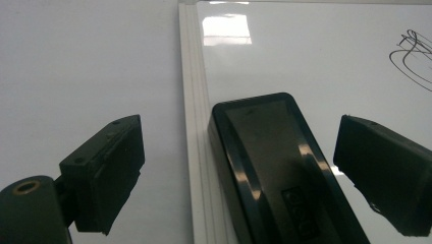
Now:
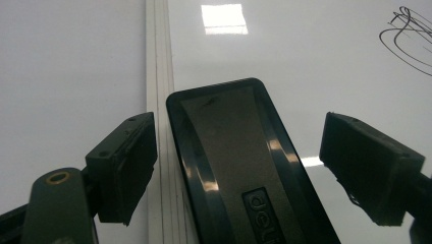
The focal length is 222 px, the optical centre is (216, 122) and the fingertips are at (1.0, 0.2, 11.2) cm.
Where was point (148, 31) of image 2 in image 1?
[182, 45]
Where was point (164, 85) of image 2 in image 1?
[200, 95]
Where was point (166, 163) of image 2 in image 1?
[205, 164]
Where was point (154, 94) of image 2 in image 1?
[191, 102]
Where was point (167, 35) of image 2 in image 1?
[200, 49]
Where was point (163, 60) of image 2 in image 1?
[197, 72]
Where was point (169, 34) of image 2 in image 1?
[201, 48]
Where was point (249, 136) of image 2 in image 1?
[285, 143]
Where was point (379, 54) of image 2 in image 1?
[389, 72]
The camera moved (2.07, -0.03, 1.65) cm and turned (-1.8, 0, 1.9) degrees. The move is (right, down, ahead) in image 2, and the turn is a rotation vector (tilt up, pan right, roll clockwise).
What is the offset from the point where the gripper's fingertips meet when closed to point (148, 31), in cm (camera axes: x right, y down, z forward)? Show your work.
Match in image 1: (182, 45)
Lens distortion: small
Corrected for the turn = (182, 45) rotated by (1.8, 0, -1.9) degrees = (179, 38)
Parallax in x = 179 - 148 = 31 px
Pixels from centre = 179 - 216 = -37 px
Depth = (focal length · move right - pixels from centre · move ahead) / parallax = (222 · 2.07 - (-37) · 1.65) / 31 = (459.54 - (-61.05)) / 31 = 520.59 / 31 = 16.8 cm
Right of the camera = (x - centre x) · depth / focal length = (148 - 216) · 16.8 / 222 = -5.1 cm
Down from the camera = (y - centre y) · depth / focal length = (31 - 122) · 16.8 / 222 = -6.9 cm
Offset = (right, down, depth) - fingertips = (-5.1, -6.9, 16.8) - (1.0, 0.2, 11.2) = (-6.1, -7.1, 5.6) cm
Between the fingers? no
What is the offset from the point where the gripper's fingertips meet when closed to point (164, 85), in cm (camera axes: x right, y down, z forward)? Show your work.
Match in image 1: (200, 95)
Lens distortion: small
Corrected for the turn = (200, 95) rotated by (1.8, 0, -1.9) degrees = (199, 88)
Parallax in x = 199 - 164 = 35 px
Pixels from centre = 199 - 216 = -17 px
Depth = (focal length · move right - pixels from centre · move ahead) / parallax = (222 · 2.07 - (-17) · 1.65) / 35 = (459.54 - (-28.05)) / 35 = 487.59 / 35 = 13.9 cm
Right of the camera = (x - centre x) · depth / focal length = (164 - 216) · 13.9 / 222 = -3.3 cm
Down from the camera = (y - centre y) · depth / focal length = (85 - 122) · 13.9 / 222 = -2.3 cm
Offset = (right, down, depth) - fingertips = (-3.3, -2.3, 13.9) - (1.0, 0.2, 11.2) = (-4.3, -2.5, 2.7) cm
Between the fingers? no
